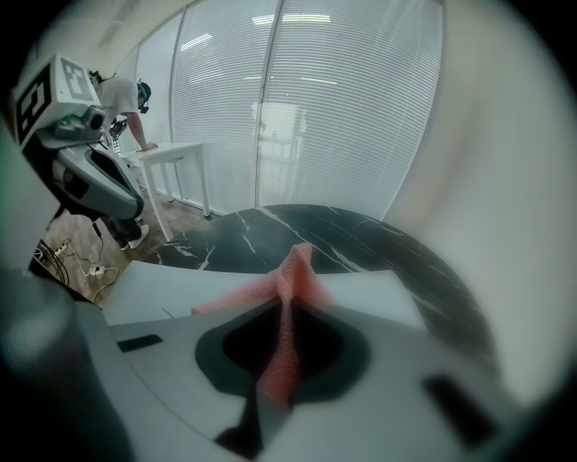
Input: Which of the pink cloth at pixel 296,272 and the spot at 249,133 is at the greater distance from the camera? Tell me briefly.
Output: The spot at 249,133, by depth.
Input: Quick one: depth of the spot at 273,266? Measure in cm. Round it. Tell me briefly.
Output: Depth: 21 cm.
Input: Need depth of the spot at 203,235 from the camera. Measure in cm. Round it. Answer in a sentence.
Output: It's roughly 24 cm from the lens.
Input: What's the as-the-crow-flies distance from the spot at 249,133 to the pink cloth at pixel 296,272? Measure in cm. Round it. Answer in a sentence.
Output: That's roughly 114 cm.
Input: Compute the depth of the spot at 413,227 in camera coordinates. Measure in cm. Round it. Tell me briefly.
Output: Somewhere near 85 cm.
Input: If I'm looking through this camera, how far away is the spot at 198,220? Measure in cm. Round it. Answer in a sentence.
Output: It's roughly 135 cm from the lens.
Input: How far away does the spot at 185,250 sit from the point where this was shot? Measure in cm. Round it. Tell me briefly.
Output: Roughly 20 cm.
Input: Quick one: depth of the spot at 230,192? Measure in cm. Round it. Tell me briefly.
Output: Maybe 126 cm.
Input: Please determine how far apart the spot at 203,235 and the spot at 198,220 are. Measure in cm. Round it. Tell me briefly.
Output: Close to 139 cm.
